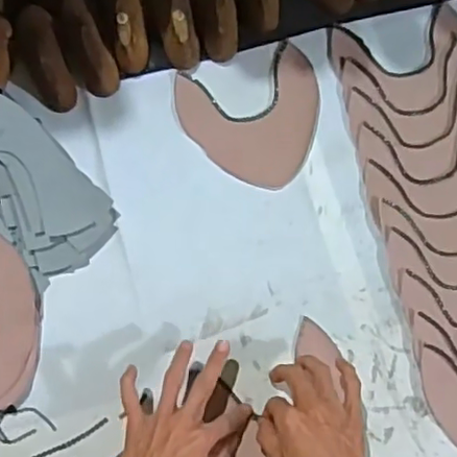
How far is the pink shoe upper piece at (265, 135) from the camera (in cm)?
72.9
